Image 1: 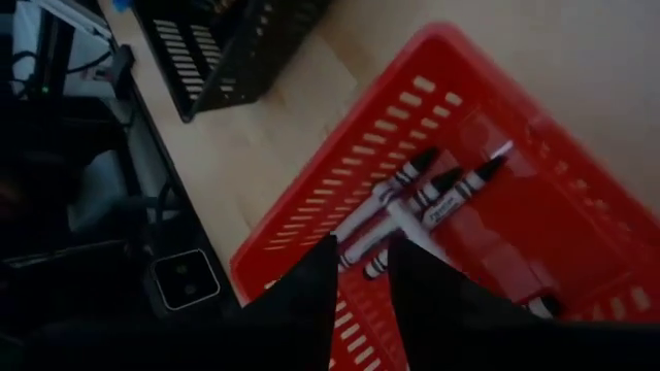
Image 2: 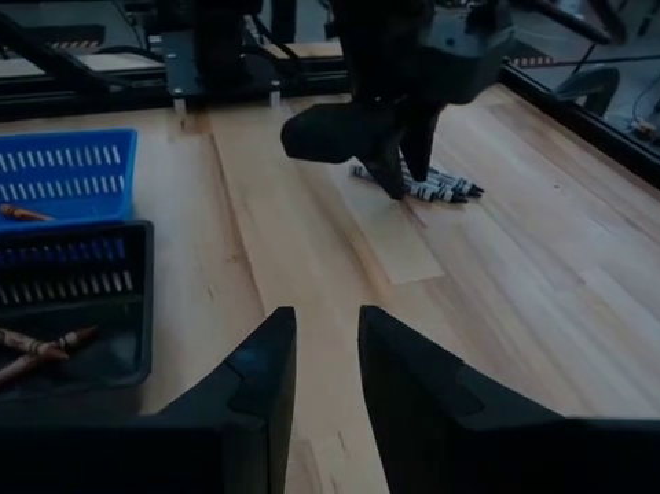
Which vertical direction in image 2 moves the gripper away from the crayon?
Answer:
Up
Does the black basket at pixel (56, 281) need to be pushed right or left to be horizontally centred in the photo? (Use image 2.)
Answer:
Right
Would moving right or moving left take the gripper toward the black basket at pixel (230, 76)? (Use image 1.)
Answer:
Left
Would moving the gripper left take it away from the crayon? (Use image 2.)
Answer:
No
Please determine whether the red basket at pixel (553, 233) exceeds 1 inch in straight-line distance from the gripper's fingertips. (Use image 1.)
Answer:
Yes
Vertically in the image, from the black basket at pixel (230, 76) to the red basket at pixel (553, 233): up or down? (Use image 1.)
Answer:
Down
